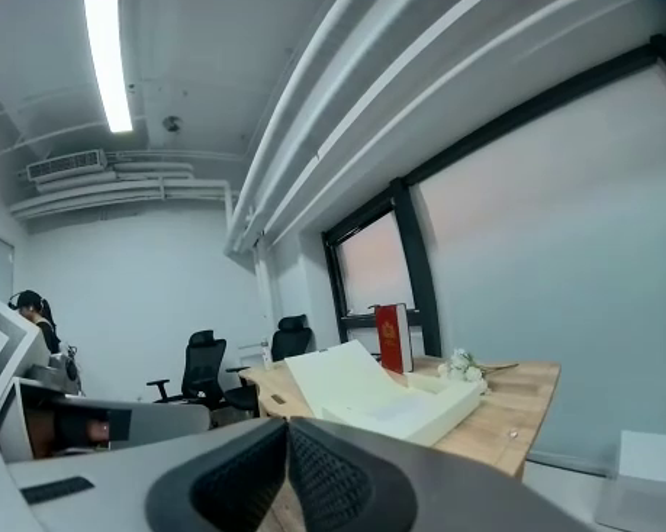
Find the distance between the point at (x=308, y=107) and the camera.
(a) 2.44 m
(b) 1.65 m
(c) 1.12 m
c

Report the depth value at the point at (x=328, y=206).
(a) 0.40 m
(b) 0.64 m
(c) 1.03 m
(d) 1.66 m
d

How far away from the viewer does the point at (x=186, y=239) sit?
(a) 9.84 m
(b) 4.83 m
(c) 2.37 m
c

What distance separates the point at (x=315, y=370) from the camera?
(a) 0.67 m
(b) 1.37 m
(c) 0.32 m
a

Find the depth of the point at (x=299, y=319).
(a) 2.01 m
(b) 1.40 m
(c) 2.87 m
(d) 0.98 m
a

